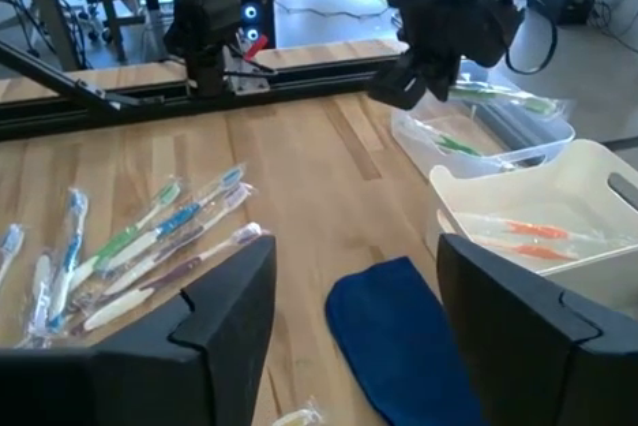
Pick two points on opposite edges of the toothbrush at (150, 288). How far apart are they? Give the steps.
Actual size ≈ 18.4 cm
Endpoints: (73, 332), (259, 227)
Size in the image = √((259 - 73)² + (332 - 227)²) = 214 px
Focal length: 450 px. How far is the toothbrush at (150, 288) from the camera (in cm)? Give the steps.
Distance = focal length · actual size / size in the image = 450 · 18.4 / 214 = 38.7 cm
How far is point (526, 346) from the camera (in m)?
0.069
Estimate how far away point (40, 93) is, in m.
0.663
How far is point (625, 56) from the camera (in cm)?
274.7
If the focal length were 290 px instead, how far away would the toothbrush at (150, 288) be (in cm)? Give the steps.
Distance = focal length · actual size / size in the image = 290 · 18.4 / 214 = 24.9 cm
